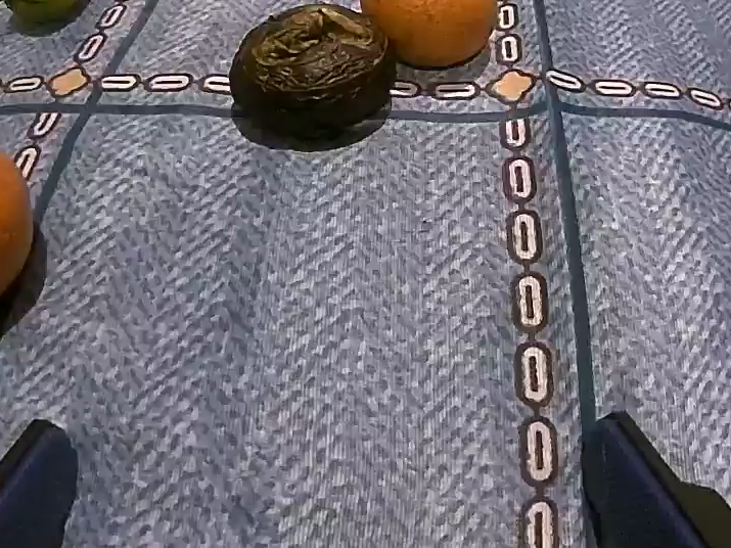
the shrivelled dark fruit located at (313,71) width: 4.0cm.
distance camera to the shrivelled dark fruit located at (313,71): 14.3cm.
